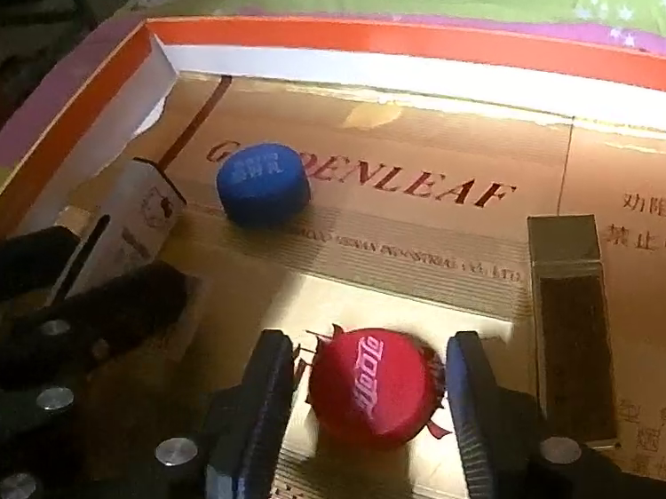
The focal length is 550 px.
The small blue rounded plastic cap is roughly 2.9 cm across.
